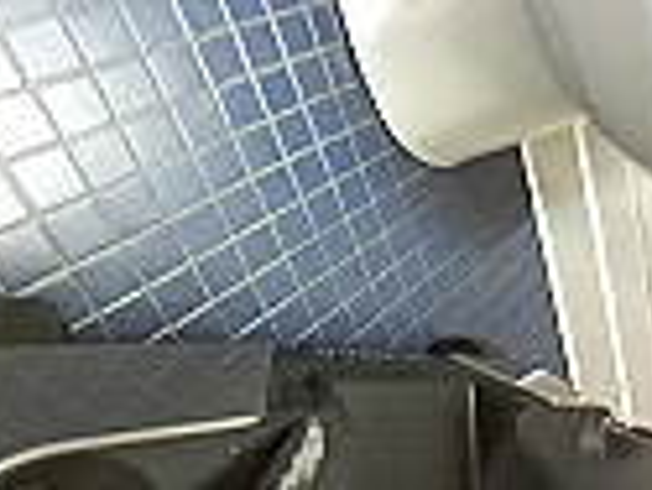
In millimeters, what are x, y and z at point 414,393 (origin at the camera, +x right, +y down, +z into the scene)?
(80, 134, 411)

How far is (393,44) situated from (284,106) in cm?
16.1

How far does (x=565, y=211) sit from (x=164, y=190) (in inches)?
26.54

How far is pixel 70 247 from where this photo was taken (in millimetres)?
469

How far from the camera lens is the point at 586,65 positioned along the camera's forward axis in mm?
372

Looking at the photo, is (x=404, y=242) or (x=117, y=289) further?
(x=404, y=242)

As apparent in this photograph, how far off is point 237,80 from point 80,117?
0.550 feet

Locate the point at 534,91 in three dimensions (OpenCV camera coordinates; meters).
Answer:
(0.227, -0.167, 0.494)

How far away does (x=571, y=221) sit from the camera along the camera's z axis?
32.10 inches

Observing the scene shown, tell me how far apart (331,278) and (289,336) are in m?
0.093

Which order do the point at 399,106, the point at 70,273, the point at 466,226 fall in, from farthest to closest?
the point at 466,226 → the point at 399,106 → the point at 70,273

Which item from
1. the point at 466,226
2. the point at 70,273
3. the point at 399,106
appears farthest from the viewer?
the point at 466,226

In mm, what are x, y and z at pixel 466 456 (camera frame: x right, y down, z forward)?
(140, 210, 449)

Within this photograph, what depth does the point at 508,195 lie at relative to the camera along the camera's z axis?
81.5 centimetres

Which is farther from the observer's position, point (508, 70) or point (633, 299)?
point (633, 299)

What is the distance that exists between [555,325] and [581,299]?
8.6 cm

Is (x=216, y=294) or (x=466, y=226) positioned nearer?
(x=216, y=294)

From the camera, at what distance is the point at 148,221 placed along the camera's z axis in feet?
1.663

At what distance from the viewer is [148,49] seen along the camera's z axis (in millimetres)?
498

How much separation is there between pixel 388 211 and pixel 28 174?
1.388 feet

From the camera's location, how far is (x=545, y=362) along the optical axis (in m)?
0.930

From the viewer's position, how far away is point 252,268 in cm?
56.8

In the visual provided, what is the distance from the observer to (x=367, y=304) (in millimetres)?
660
